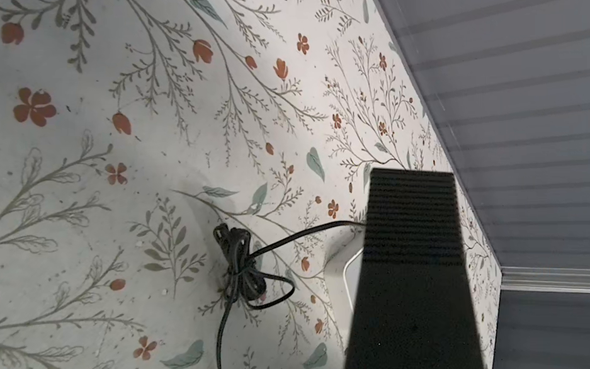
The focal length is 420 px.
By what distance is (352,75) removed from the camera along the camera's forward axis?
0.449 m

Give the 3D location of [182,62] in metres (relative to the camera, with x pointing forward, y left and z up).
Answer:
(0.300, 0.066, 0.072)

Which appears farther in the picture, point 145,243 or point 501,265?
point 501,265

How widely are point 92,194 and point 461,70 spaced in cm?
48.2

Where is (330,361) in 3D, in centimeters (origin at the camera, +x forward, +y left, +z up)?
(39.4, -3.5, -15.2)

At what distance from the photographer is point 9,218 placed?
0.230 m

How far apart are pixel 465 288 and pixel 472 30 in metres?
0.516

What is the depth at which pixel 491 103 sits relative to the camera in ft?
1.924

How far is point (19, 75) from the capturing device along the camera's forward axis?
0.237 m

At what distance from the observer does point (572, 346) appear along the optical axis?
770 mm

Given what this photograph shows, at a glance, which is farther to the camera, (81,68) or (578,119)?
(578,119)

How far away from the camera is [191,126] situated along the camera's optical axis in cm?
30.2

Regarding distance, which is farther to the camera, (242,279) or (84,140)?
(242,279)

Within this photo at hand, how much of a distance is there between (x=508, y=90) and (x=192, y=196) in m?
0.466

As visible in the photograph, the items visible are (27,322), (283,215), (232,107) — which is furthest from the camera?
(283,215)

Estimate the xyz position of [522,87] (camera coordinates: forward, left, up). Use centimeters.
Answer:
(53.9, -31.9, 12.9)

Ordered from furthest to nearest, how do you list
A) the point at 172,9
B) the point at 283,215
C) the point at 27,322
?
the point at 283,215, the point at 172,9, the point at 27,322

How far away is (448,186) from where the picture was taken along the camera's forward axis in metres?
0.118

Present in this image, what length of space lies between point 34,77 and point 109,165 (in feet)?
0.162

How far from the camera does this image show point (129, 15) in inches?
10.89

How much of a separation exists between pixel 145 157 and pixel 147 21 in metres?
0.076

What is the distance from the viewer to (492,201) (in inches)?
29.83

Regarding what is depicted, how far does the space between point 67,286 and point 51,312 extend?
0.47 inches
